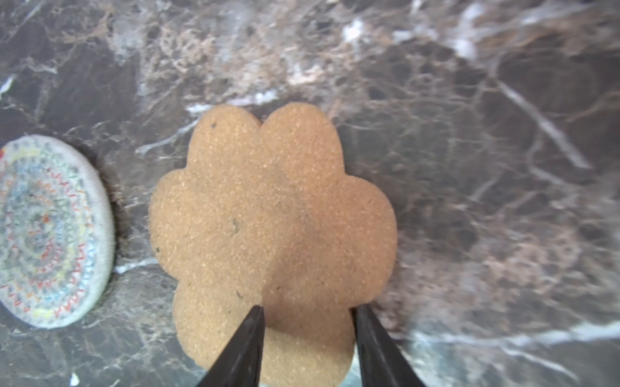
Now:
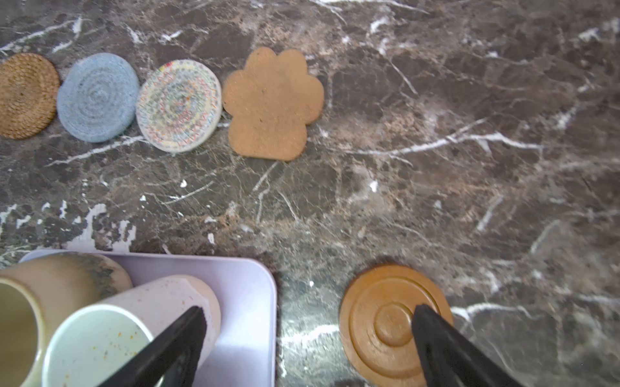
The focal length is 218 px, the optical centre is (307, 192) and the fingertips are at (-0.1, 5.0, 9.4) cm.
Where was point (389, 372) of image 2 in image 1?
out of view
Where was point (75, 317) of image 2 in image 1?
out of view
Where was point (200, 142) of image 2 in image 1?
[86, 307]
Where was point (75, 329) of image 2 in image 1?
out of view
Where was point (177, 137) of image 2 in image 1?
[50, 299]
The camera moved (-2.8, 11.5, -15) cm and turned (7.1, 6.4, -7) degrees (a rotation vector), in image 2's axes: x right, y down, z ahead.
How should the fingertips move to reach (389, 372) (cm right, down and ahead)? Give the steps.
In image 1: out of view, so can't triangulate
Depth by eye ≈ 21.3 cm
Right of the camera ≈ 8.0 cm
Down from the camera ≈ 16.4 cm
Offset = (right, down, depth) - fingertips = (8.0, 16.4, 21.3) - (-0.1, 5.0, 9.4) = (8.1, 11.4, 11.9) cm
If I closed now, would that point be between the fingertips? no
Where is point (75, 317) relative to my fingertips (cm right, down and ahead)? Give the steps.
In image 1: out of view, so can't triangulate
Depth by eye ≈ 14.9 cm
Right of the camera ≈ -15.9 cm
Down from the camera ≈ 8.0 cm
Offset = (right, down, depth) - fingertips = (-15.9, 8.0, 14.9) - (-0.1, 5.0, 9.4) = (-15.8, 3.0, 5.5) cm
If I closed now, would that point be between the fingertips? no
